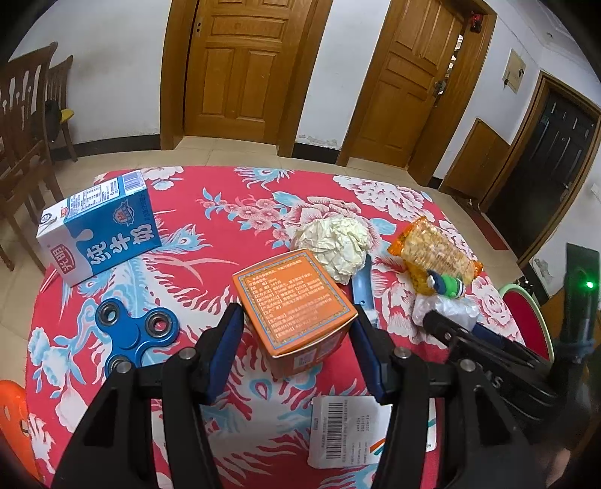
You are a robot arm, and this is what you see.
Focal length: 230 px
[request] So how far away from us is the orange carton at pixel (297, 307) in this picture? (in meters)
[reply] I'd estimate 0.101 m.
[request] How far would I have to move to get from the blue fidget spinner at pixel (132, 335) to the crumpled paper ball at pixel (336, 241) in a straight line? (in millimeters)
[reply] About 163 mm, straight-line.
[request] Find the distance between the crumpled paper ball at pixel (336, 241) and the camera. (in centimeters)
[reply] Somewhere near 16.8 cm.
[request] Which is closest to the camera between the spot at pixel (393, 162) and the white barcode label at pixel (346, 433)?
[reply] The white barcode label at pixel (346, 433) is closer to the camera.
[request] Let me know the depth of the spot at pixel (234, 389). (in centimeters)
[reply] 12.5 cm, roughly.
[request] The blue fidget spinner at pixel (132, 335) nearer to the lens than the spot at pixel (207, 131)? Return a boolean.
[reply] true
